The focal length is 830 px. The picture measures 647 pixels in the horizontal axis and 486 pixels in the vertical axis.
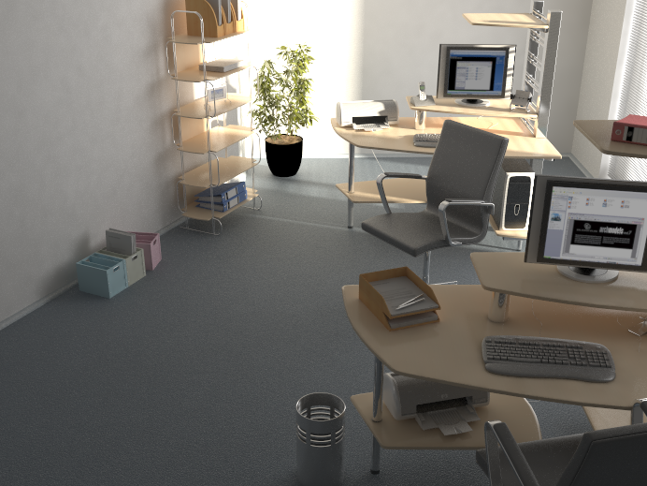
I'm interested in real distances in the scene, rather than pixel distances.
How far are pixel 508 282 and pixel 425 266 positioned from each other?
5.27 ft

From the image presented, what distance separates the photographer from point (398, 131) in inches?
232

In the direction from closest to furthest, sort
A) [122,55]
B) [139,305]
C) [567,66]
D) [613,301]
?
[613,301] → [139,305] → [122,55] → [567,66]

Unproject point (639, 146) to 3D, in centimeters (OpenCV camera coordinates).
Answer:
(115, -35, 307)

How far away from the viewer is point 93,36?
5.10 m

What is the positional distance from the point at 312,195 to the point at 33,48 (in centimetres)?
274

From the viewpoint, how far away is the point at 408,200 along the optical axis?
5927 mm

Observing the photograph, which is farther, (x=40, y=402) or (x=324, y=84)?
(x=324, y=84)

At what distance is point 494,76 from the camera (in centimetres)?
584

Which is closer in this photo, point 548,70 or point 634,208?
point 634,208

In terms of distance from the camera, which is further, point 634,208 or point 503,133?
point 503,133

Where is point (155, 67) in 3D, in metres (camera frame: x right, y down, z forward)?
(-1.15, -1.20, 5.71)

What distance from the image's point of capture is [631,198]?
3233 mm

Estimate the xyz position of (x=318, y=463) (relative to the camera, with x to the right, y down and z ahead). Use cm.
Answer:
(-2, 92, 345)

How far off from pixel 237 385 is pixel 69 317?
129 cm

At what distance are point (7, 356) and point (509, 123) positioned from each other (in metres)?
3.78

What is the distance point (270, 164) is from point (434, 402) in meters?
3.97

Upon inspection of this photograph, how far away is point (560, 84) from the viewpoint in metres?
7.52

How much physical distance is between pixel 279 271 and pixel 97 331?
1306 mm

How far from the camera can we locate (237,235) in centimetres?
606

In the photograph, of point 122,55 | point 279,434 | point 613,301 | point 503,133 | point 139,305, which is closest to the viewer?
point 613,301

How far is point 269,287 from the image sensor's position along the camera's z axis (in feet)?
17.3

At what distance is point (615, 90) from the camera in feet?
22.1
